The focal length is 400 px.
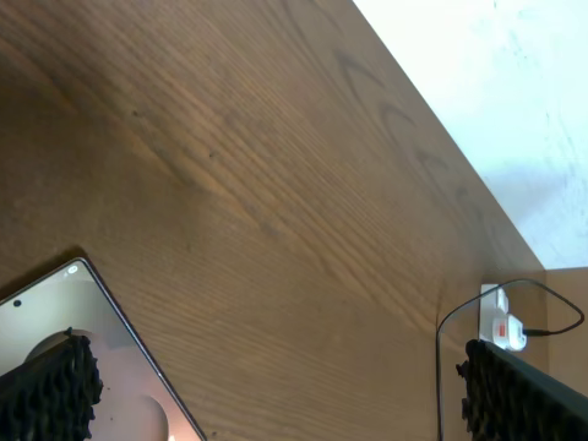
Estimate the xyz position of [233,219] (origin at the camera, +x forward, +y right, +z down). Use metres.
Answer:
(0.320, -0.049, 0.000)

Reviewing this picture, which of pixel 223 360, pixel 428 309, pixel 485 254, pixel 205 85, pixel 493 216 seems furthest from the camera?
pixel 493 216

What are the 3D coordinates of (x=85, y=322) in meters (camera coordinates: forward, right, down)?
(0.225, -0.119, 0.058)

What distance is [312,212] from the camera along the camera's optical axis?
1.294 ft

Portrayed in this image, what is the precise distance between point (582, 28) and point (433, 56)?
175 mm

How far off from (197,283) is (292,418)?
14.8 centimetres

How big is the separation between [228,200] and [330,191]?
0.136m

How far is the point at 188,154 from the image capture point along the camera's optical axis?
0.977 ft

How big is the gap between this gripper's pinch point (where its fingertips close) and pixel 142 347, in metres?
0.187

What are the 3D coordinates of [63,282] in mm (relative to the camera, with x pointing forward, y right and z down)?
(218, -128, 34)

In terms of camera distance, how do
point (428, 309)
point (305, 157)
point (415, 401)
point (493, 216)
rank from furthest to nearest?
point (493, 216) > point (428, 309) > point (415, 401) > point (305, 157)

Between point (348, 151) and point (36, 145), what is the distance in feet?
1.031

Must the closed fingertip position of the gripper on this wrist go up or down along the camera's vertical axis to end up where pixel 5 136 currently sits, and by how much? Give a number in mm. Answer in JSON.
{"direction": "up", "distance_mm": 80}

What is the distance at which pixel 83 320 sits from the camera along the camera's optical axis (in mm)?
225

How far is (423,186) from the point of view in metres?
0.585

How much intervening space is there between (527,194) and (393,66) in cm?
43.2

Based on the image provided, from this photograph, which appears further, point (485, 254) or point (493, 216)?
point (493, 216)

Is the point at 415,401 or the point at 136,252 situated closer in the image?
the point at 136,252

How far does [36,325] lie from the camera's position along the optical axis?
207 millimetres

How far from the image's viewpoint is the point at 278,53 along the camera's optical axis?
39.1 centimetres

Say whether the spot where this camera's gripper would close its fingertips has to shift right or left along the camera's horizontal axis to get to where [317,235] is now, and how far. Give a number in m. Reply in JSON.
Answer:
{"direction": "right", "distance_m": 0.025}

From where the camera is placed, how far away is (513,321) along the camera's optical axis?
2.094 feet

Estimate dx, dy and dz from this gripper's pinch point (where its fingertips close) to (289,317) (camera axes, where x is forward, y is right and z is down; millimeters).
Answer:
(255, -2, 52)

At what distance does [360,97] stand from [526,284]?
2.265 feet

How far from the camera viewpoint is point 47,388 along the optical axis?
0.078m

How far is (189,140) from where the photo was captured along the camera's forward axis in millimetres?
301

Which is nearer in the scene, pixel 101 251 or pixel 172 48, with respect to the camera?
pixel 101 251
